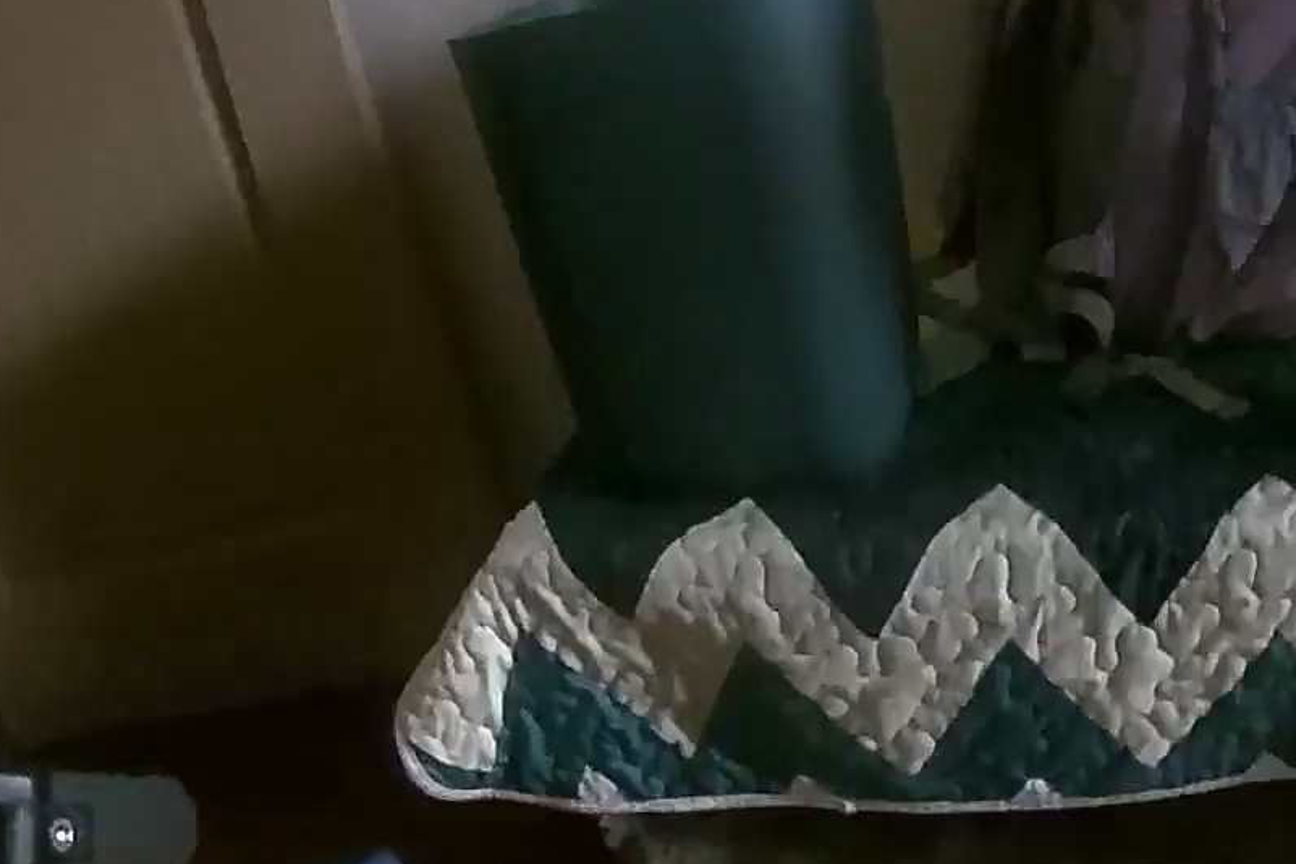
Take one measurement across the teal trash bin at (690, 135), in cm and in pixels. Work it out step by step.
Real span ≈ 20.8 cm
Edge pixels: (525, 267), (901, 199)
Span in pixels = √((901 − 525)² + (267 − 199)²) = 382 px
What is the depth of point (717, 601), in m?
0.660
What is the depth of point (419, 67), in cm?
102.6
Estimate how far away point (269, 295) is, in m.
1.052
